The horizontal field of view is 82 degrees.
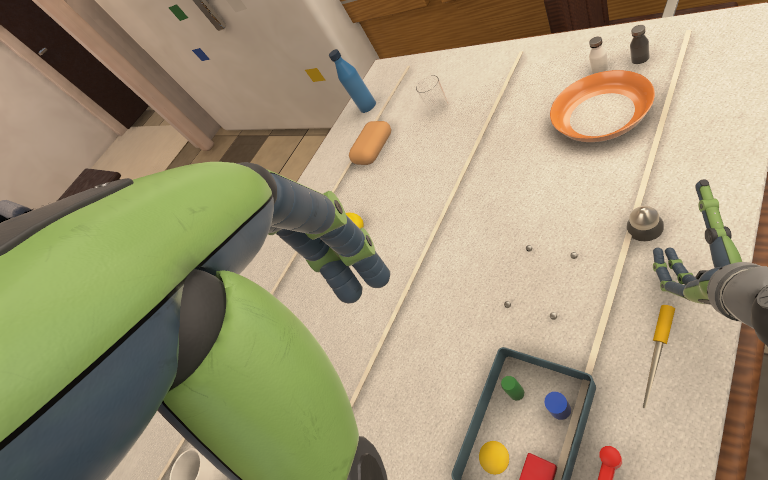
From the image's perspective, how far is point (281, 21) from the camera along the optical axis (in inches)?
90.60

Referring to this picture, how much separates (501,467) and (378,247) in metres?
0.541

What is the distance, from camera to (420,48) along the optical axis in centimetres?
232.8

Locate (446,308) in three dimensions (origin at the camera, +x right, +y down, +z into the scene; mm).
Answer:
(124, 136, 873)

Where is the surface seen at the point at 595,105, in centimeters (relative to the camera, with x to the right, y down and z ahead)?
(47.0, -29.9, 97.8)

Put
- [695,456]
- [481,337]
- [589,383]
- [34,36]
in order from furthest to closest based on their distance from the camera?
[34,36], [481,337], [589,383], [695,456]

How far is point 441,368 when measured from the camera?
80.8 cm

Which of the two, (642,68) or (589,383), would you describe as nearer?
(589,383)

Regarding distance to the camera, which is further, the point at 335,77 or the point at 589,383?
the point at 335,77

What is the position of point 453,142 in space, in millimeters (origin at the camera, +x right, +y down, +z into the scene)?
(179, -251, 1135)

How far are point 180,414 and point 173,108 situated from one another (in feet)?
12.858

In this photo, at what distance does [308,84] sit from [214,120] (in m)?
1.612

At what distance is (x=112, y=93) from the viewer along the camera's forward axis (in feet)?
16.264

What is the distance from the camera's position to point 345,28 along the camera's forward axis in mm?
2297

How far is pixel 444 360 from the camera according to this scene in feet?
2.670

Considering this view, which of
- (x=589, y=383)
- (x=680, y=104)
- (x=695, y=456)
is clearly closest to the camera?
(x=695, y=456)

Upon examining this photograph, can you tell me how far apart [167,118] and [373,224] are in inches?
122.71

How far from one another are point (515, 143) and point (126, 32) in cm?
342.2

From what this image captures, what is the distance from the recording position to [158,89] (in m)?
3.504

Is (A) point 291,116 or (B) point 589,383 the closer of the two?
(B) point 589,383

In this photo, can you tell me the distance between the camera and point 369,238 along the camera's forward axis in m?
0.213

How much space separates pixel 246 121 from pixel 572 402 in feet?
10.947

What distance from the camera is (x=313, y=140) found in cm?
305.8
